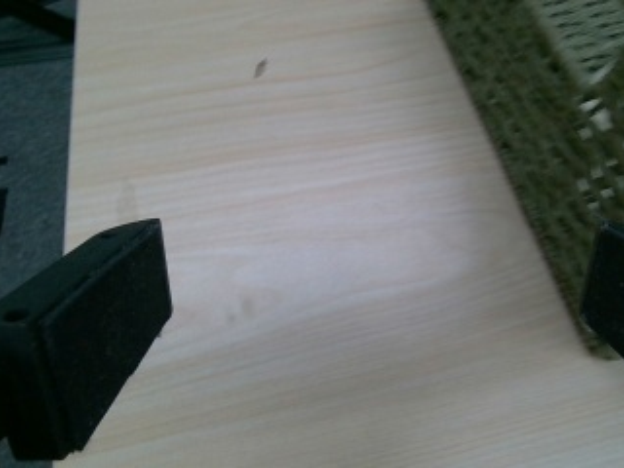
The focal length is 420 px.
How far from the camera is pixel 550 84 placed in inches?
6.71

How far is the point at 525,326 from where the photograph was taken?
0.19 metres

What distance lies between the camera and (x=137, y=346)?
84 mm

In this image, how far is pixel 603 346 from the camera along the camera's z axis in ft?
0.56

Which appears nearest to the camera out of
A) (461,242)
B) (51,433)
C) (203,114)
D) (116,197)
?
(51,433)

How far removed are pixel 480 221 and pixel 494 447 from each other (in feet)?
0.34

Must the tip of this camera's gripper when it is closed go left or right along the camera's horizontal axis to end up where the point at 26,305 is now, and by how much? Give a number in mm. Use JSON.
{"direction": "left", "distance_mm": 59}

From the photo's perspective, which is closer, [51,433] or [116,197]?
[51,433]

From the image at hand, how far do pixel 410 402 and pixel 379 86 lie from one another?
177mm

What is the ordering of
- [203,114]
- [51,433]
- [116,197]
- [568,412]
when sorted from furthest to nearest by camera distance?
[203,114] > [116,197] > [568,412] > [51,433]

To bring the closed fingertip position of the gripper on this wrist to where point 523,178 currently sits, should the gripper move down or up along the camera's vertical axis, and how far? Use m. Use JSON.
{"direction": "up", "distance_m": 0.030}

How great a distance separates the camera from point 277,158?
9.17 inches

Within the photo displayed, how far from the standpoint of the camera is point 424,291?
0.646ft

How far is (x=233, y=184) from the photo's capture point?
228mm

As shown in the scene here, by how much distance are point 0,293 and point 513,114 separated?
1.04m

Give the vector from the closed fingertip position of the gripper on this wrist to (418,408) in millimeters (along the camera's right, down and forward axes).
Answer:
(26, 72, 65)

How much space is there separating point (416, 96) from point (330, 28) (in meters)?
0.08

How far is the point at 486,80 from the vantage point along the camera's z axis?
221 millimetres

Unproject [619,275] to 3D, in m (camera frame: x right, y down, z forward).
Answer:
(0.060, 0.008, 0.078)

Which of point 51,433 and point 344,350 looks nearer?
point 51,433

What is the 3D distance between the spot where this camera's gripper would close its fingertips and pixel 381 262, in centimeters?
9.6

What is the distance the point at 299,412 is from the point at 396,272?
77mm

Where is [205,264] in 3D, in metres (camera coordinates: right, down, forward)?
(-0.051, 0.015, 0.209)

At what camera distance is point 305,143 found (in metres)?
0.24

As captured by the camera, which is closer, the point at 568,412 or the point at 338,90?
the point at 568,412

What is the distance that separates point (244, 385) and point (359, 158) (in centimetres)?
12.8

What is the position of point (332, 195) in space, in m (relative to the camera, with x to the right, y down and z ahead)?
(0.011, -0.020, 0.221)
